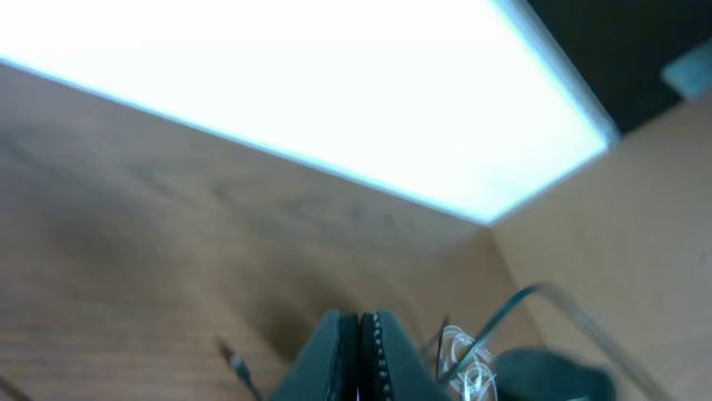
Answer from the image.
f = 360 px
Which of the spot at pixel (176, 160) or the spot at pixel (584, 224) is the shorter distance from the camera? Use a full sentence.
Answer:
Comparing the spot at pixel (176, 160) with the spot at pixel (584, 224), the nearer to the camera is the spot at pixel (176, 160).
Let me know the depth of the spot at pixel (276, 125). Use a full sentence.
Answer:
The image puts the spot at pixel (276, 125) at a depth of 53.1 centimeters.
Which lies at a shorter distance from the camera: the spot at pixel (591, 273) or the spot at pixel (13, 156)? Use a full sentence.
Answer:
Of the spot at pixel (591, 273) and the spot at pixel (13, 156), the camera is closer to the spot at pixel (13, 156).
